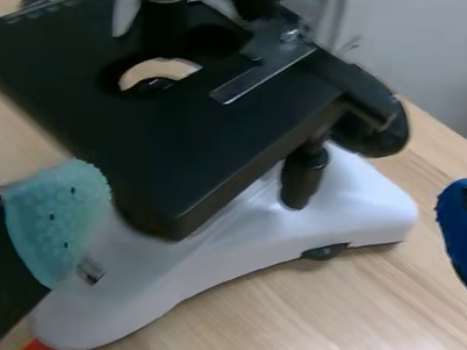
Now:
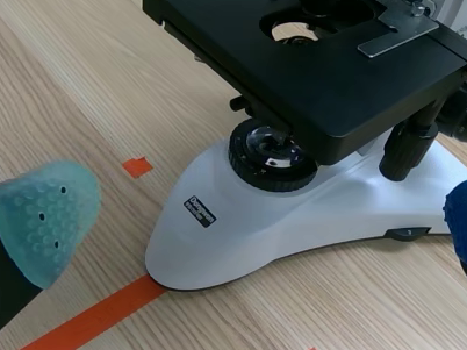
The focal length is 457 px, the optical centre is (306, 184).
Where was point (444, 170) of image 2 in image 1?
[359, 181]
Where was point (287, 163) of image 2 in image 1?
hidden
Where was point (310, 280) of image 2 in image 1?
[224, 316]
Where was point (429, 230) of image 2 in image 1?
[348, 245]
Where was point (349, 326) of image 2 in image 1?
out of view
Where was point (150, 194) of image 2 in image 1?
hidden
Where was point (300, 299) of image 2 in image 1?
[212, 339]
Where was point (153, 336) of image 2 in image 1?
out of view
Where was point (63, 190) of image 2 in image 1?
on the gripper
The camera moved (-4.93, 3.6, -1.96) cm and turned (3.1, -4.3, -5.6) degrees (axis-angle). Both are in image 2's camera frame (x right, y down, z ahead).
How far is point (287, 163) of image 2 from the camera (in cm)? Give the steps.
In image 1: hidden, so can't triangulate
Depth ≈ 30.6 cm
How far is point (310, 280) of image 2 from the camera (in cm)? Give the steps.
In image 1: (224, 316)
Lens distortion: small
Without the rotation = (224, 316) rotated by (-3.1, 4.3, 5.6) degrees = (244, 334)
Parallax in x = 244 - 310 = -66 px
Pixels from centre = 244 - 306 = -62 px
Depth = (focal length * move right - pixels from centre * move ahead) / parallax = (457 * (-4.93) - (-62) * (-1.96)) / (-66) = (-2253.01 - 121.52) / (-66) = -2374.53 / (-66) = 36.0 cm
